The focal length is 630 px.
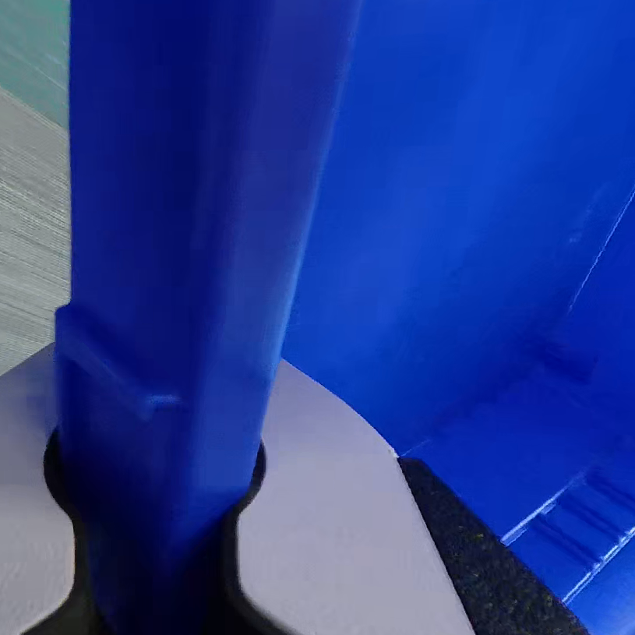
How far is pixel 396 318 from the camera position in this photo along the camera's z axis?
0.220 m

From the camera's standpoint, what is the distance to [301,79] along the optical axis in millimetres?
62

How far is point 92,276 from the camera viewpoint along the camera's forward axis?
0.240 ft

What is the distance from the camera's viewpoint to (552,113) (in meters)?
0.224

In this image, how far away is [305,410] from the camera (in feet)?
0.343

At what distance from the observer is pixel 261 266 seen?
6.9 centimetres

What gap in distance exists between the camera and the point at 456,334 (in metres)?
0.264

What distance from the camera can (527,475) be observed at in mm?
312
